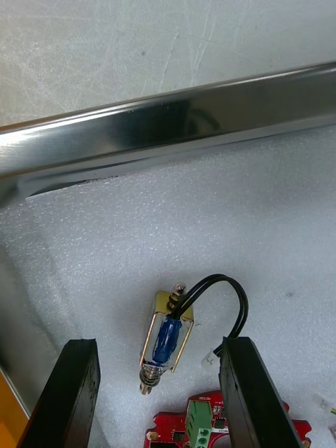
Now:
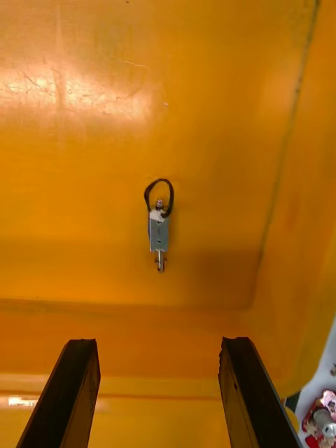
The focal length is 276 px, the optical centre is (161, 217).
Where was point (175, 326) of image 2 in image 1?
out of view
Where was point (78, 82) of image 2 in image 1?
out of view
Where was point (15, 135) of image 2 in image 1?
out of view
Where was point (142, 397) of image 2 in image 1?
out of view
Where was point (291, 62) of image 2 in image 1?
out of view
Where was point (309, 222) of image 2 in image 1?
out of view
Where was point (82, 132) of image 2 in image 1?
out of view
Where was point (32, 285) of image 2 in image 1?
out of view
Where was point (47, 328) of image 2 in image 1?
out of view
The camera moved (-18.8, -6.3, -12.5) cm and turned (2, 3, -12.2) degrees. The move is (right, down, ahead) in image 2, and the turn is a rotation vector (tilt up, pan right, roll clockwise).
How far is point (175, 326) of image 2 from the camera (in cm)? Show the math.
In image 1: out of view, so can't triangulate
Estimated depth: about 21.6 cm
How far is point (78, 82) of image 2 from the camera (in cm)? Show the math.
In image 1: out of view, so can't triangulate
Estimated depth: about 17.3 cm
